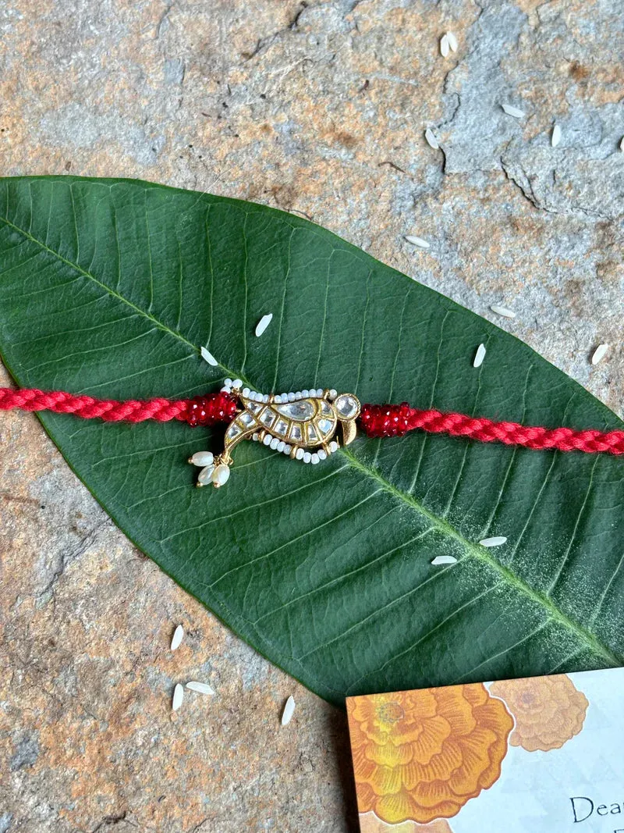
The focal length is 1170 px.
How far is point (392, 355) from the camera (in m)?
0.282
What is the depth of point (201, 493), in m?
0.275
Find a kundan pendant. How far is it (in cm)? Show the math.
Location: (282, 427)
Edges: (190, 457), (359, 407)
Size in pixels = √((359 − 190)² + (457 − 407)²) = 176 px
Actual size ≈ 4.1 cm
Depth = focal length × actual size / size in pixels = 1170 × 4.1 / 176 = 27.3 cm
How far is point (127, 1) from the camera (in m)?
0.314
